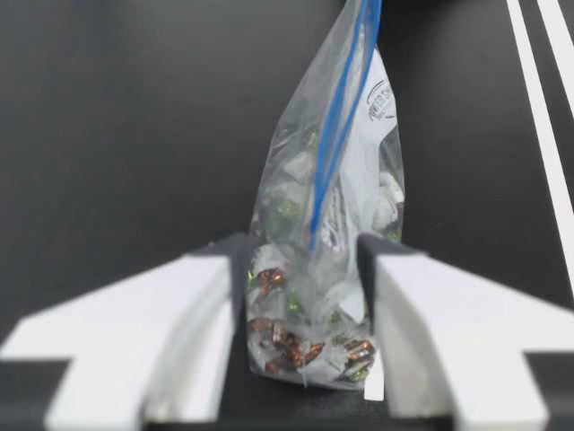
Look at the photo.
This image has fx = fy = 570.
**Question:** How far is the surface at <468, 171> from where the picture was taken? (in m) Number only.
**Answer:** 0.366

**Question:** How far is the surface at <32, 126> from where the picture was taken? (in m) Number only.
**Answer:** 0.390

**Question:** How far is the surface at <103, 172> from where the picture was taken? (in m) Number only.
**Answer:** 0.362

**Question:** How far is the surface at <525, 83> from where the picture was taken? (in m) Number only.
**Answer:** 0.429

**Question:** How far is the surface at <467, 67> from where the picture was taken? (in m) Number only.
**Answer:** 0.442

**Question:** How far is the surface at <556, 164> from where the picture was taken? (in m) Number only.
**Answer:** 0.372

